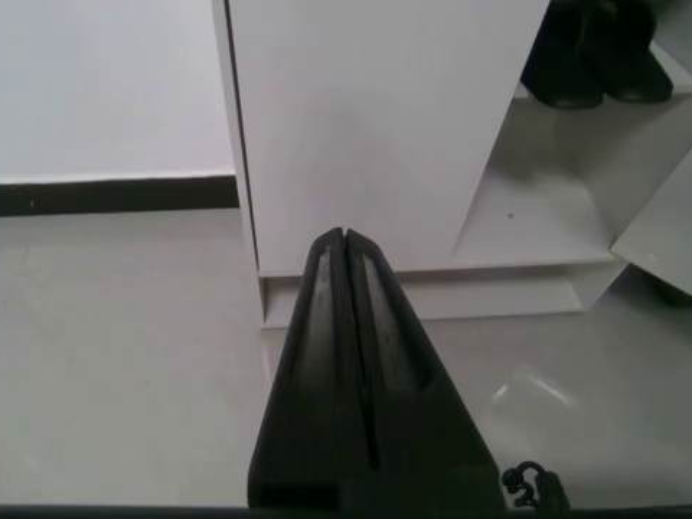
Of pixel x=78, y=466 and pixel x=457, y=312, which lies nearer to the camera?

Pixel x=78, y=466.

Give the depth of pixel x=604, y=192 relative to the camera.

557 millimetres.

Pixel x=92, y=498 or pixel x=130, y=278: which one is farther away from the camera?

Pixel x=130, y=278.

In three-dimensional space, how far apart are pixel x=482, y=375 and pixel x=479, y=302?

97 millimetres.

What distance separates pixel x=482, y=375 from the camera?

580 millimetres.

